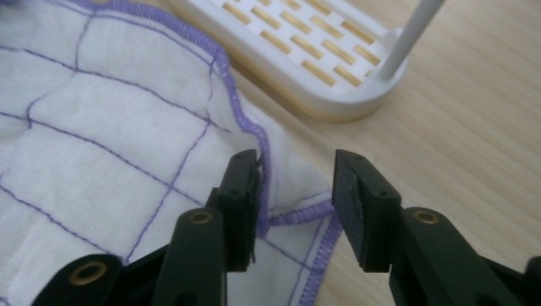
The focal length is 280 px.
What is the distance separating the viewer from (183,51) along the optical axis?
6.64 inches

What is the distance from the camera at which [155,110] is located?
0.535 feet

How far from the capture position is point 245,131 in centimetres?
14.0

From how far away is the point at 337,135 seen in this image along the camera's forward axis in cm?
15.7

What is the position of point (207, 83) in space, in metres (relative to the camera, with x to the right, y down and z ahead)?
(-0.037, -0.041, 0.164)

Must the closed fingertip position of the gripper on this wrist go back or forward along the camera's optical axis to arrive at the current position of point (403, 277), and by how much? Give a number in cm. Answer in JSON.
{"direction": "back", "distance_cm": 4.7}

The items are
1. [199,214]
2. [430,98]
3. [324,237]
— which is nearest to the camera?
[199,214]

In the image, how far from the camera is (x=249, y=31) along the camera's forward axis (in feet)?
0.497

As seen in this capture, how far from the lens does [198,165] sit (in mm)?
147

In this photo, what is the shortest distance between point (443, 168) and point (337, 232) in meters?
0.069

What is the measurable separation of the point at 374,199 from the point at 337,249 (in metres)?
0.079

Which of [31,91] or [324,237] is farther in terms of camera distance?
[31,91]

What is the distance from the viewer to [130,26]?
17.2 cm

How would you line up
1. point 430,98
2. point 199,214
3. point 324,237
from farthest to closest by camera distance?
point 430,98 → point 324,237 → point 199,214

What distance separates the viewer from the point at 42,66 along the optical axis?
0.174 m

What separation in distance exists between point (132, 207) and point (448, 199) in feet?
0.552

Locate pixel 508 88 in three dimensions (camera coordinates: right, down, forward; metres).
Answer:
(0.139, -0.037, 0.160)

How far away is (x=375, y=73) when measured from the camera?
138 mm

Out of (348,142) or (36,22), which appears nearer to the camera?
(348,142)

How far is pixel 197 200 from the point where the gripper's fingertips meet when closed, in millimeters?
56

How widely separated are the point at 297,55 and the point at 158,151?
0.311 feet

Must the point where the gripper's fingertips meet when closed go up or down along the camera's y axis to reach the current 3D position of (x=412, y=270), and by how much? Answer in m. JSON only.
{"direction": "down", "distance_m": 0.020}

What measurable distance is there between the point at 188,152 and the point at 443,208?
0.454 feet

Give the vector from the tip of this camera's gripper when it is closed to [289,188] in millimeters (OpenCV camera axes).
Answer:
(0, 10, 16)

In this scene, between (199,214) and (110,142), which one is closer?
(199,214)

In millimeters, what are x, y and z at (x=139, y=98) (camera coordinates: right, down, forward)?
(-78, -32, 166)

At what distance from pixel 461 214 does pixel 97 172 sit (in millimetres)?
197
